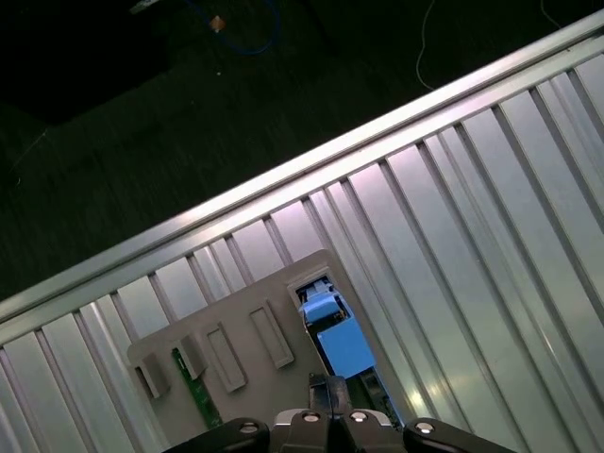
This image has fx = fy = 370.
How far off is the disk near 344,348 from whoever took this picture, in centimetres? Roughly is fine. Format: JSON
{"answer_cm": 19}
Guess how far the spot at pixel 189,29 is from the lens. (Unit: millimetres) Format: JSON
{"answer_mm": 1163}
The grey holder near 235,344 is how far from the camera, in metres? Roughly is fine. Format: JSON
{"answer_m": 0.33}
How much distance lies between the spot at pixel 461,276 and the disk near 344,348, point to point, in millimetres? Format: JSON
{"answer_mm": 202}
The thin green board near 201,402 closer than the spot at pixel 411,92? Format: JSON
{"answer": true}
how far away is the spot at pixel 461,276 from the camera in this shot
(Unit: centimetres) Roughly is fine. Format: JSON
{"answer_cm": 34}
